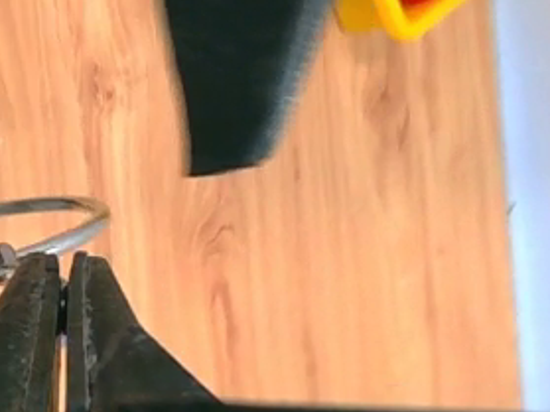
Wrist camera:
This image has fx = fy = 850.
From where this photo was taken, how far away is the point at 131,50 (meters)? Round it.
0.55 meters
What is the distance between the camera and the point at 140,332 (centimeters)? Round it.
10 centimeters
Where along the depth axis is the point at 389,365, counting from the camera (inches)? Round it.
29 inches
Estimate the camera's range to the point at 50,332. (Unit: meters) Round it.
0.10 meters
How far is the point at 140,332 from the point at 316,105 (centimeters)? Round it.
58 centimeters
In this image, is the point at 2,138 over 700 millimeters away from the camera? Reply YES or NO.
NO
